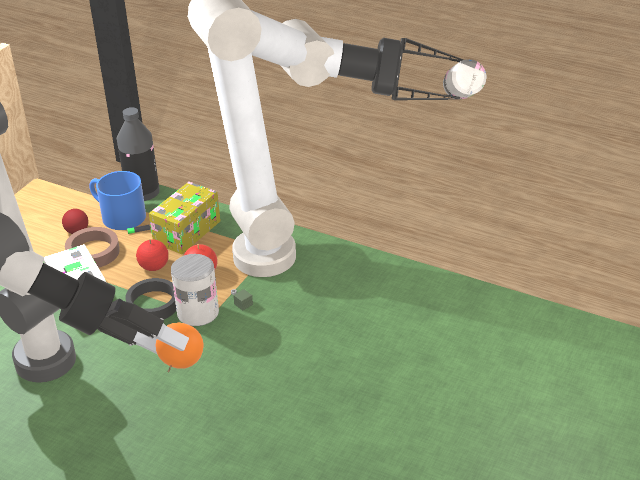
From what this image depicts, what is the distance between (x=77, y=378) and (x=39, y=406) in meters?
0.081

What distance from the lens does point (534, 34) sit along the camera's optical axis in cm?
456.7

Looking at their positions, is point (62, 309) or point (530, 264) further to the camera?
point (530, 264)

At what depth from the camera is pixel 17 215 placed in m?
1.662

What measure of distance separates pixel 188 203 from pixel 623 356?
845 millimetres

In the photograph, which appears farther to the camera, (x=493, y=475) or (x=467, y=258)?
(x=467, y=258)

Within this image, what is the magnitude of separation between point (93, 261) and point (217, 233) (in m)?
0.271

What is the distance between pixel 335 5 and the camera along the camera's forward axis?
190.62 inches

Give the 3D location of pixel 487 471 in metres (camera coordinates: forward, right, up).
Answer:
(1.627, 0.251, -0.347)

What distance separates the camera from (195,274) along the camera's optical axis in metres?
1.843

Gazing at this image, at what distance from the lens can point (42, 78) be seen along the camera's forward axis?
4.377 m

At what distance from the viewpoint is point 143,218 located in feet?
7.067

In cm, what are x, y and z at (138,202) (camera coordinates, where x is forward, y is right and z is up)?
(212.1, -35.5, 7.3)

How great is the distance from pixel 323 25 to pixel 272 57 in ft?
9.506

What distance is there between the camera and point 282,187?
3.715m

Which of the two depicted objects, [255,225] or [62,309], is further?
[255,225]

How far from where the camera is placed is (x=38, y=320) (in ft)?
5.690
